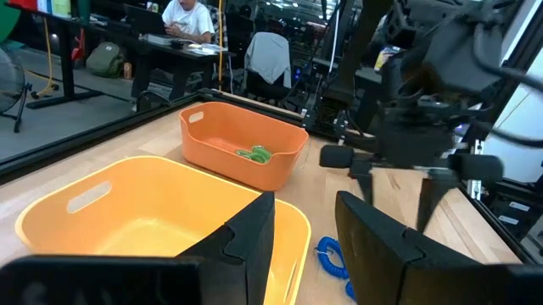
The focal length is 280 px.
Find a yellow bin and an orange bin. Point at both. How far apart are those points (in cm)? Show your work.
Yellow bin: at (51, 229), depth ~ 22.4 cm
Orange bin: at (280, 139), depth ~ 54.2 cm
Offset across the image ~ 21.7 cm
Depth offset = 54.2 - 22.4 = 31.8 cm
Straight-line distance = sqrt(offset across the image**2 + depth offset**2) = sqrt(21.7**2 + 31.8**2) = 38.5 cm
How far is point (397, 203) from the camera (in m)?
0.517
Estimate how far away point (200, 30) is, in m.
2.157
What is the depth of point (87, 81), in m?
3.204
